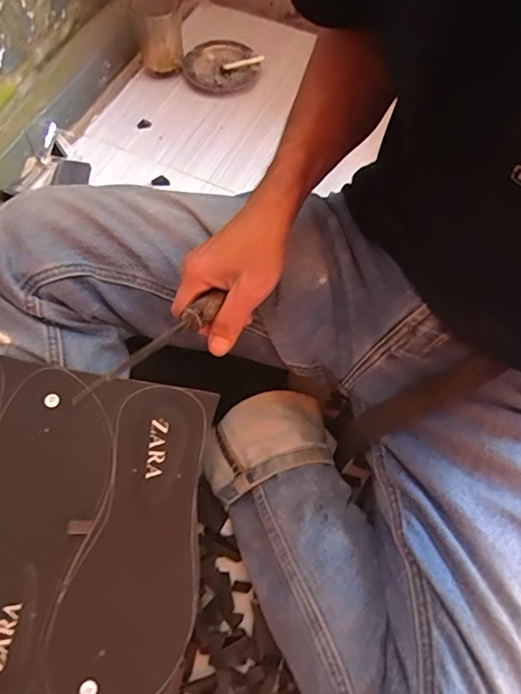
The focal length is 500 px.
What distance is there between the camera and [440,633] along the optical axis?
33.3 centimetres

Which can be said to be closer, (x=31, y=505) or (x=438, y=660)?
(x=438, y=660)

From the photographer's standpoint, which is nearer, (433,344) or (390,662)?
(390,662)

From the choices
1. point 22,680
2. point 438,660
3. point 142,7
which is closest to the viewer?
point 438,660

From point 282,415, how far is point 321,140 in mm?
245

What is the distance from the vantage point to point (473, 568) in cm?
35.2

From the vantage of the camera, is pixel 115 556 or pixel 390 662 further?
pixel 115 556

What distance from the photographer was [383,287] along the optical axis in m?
0.421

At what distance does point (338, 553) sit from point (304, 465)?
8.1 centimetres

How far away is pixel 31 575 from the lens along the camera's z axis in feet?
1.244

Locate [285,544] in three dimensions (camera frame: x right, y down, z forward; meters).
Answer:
(0.021, 0.164, 0.412)

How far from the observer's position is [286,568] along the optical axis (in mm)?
401

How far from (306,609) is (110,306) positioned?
29.5 centimetres

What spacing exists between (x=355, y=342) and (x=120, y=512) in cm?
23.8

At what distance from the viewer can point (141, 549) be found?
1.265ft

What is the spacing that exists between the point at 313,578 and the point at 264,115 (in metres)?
0.632

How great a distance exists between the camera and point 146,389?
406 millimetres

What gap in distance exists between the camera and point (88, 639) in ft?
1.206

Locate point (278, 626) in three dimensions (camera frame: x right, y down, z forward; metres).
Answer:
(0.014, 0.227, 0.403)

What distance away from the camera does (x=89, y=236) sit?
1.377 ft

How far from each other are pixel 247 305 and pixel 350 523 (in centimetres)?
20.4

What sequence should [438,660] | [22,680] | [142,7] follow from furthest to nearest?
[142,7] > [22,680] > [438,660]

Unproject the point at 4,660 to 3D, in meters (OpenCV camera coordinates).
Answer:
(-0.186, 0.228, 0.362)
